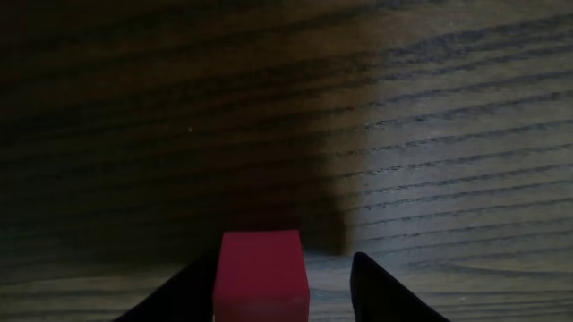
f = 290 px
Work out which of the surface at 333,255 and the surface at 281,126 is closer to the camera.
surface at 281,126
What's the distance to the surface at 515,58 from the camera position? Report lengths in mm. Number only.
78
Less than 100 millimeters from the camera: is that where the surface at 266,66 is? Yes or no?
Yes.
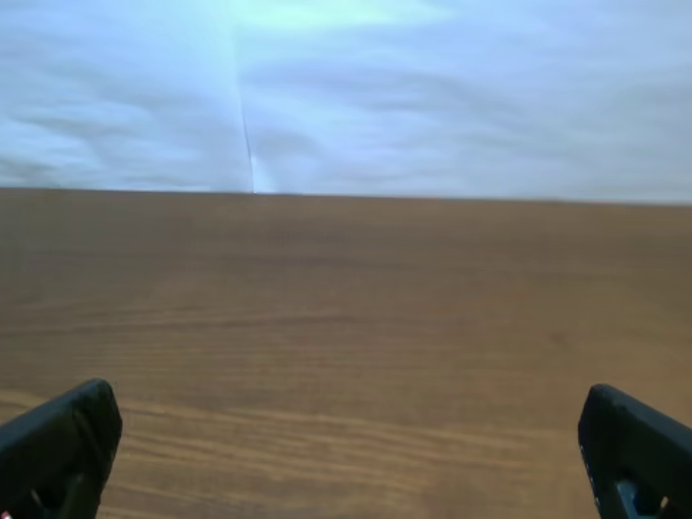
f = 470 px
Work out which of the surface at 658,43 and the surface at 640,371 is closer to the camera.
surface at 640,371
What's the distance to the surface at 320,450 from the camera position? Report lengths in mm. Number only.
344
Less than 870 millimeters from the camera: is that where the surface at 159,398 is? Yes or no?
Yes.
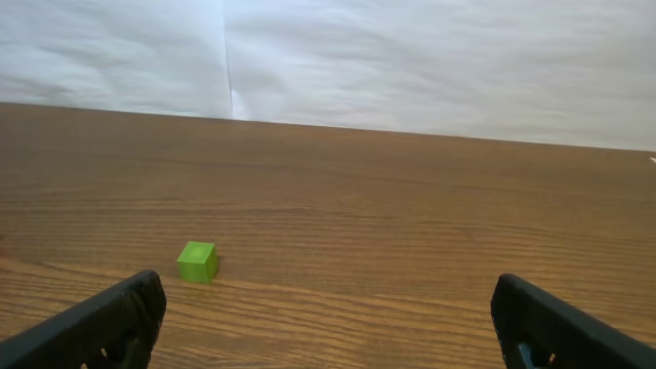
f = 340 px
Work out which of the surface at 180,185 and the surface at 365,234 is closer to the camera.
surface at 365,234
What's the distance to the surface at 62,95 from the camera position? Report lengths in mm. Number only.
658
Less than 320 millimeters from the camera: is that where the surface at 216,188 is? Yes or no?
No.
